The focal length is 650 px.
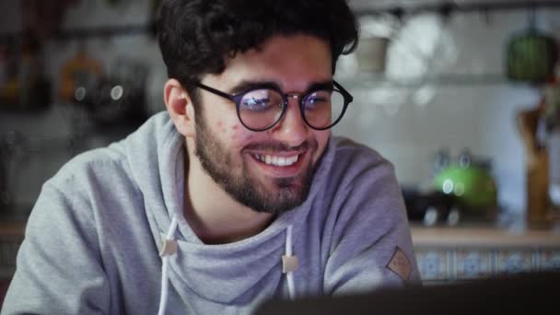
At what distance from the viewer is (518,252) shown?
216cm

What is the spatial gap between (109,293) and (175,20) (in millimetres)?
470

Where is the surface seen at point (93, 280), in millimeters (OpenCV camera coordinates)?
(-300, 198, 1055)

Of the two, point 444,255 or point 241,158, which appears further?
point 444,255

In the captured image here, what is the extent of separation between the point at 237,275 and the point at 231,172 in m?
0.18

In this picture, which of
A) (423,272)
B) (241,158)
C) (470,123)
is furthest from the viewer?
(470,123)

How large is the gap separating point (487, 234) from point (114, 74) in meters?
1.84

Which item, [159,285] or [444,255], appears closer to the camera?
[159,285]

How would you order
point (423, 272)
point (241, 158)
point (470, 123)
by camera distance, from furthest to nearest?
point (470, 123) > point (423, 272) > point (241, 158)

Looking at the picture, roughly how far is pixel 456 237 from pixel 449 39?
0.97m

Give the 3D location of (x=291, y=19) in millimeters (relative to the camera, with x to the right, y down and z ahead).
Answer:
(18, -218, 1035)

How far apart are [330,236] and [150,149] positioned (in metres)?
0.37

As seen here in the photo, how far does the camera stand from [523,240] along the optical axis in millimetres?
2135

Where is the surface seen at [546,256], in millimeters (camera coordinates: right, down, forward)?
(876, 325, 2150)

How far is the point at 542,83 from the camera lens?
2.55 metres

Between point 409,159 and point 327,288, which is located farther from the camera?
point 409,159

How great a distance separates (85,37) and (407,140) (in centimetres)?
160

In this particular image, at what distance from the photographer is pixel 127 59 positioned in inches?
122

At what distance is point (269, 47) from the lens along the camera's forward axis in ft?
3.37

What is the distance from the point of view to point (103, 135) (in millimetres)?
3006

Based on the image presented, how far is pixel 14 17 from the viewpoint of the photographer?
3256 mm

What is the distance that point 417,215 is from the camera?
2354 millimetres

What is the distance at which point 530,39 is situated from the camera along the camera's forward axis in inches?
96.5
